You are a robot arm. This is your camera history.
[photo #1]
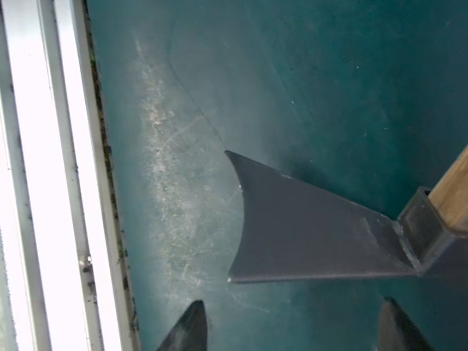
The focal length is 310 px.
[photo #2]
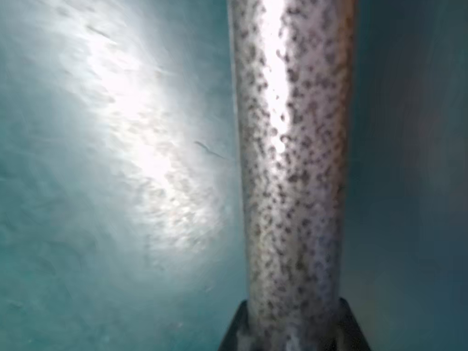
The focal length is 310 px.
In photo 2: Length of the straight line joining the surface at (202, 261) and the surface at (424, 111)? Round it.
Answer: 4 in
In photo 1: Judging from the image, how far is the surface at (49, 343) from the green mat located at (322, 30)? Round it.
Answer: 9 in
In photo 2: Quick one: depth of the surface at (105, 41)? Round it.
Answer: 4 in
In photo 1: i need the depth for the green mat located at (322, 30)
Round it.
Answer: 7 in
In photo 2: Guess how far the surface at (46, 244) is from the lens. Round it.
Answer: 6 in
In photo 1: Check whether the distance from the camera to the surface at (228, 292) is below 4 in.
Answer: Nope
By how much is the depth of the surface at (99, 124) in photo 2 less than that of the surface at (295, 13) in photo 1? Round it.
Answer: 2 in
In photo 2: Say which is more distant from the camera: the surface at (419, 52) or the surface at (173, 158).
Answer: The surface at (173, 158)
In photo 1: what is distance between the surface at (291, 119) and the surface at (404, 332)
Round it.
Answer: 5 in
